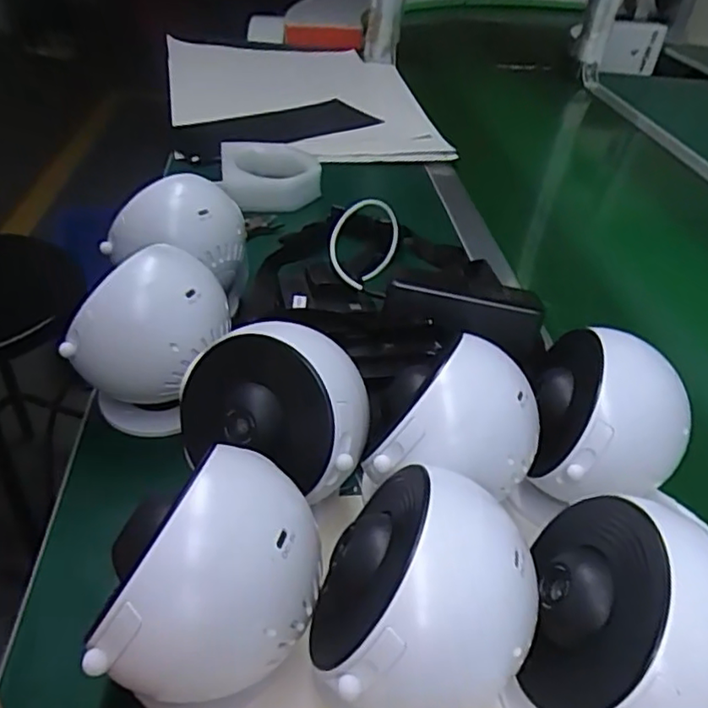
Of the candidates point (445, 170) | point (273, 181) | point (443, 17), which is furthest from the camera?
point (443, 17)

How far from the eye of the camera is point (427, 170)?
85.8 cm

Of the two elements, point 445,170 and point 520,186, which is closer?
point 445,170

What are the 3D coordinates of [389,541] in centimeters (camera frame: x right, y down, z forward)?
(1.5, 8.2, 27.2)

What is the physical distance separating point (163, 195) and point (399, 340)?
8.29 inches

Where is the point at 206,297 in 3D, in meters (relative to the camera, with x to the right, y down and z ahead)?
(-0.094, -0.036, 0.395)

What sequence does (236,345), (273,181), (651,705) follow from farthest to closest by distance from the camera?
1. (273,181)
2. (236,345)
3. (651,705)

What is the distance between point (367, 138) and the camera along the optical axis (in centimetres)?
93.1

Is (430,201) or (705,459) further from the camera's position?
(705,459)

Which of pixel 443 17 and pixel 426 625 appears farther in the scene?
pixel 443 17

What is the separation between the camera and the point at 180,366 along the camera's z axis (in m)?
0.39

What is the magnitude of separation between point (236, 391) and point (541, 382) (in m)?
0.19

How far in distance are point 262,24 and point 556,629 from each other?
5.108 ft

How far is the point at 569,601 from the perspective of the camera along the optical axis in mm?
266

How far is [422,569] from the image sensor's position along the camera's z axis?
24.8 centimetres

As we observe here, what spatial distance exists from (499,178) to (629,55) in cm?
68.9

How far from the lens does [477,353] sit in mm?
356

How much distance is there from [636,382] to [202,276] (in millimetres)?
273

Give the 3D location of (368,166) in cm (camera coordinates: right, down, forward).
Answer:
(2.0, -26.0, 85.5)

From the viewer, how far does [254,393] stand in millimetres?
336

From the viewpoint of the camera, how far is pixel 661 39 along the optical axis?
1.79 meters

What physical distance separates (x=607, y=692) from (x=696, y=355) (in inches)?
72.82

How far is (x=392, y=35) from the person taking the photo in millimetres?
1261
